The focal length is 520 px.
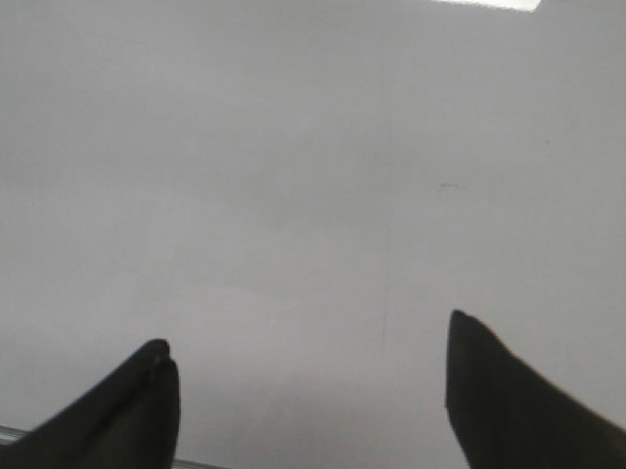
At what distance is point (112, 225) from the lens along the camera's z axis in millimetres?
332

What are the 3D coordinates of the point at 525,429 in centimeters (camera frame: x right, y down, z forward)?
(3.2, 3.0, 8.1)

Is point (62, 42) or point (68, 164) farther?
point (68, 164)

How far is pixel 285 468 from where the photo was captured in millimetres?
395

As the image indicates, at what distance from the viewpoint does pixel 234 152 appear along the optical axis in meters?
0.302

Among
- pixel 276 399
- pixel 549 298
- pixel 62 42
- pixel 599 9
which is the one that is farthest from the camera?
pixel 276 399

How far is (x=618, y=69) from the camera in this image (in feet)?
0.853

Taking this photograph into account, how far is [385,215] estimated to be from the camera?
30.7 cm

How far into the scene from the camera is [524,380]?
90 millimetres

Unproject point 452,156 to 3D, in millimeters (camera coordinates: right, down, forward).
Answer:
(76, -42, 287)

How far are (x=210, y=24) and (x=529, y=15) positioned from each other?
15.9cm

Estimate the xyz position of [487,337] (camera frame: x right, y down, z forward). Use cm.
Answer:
(3.6, 2.1, 11.0)

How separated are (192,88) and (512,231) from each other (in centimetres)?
19.7

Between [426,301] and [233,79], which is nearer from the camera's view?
[233,79]

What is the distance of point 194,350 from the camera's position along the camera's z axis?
364 millimetres

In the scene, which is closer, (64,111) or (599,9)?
(599,9)

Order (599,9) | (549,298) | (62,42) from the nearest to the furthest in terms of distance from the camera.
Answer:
(599,9)
(62,42)
(549,298)

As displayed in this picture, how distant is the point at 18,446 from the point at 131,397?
0.062 ft

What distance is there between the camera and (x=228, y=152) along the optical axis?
303mm

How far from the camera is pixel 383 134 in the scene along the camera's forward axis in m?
0.287

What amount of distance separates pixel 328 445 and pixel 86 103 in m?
0.279

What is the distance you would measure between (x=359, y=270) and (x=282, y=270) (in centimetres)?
4.8

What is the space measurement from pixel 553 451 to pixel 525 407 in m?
0.010
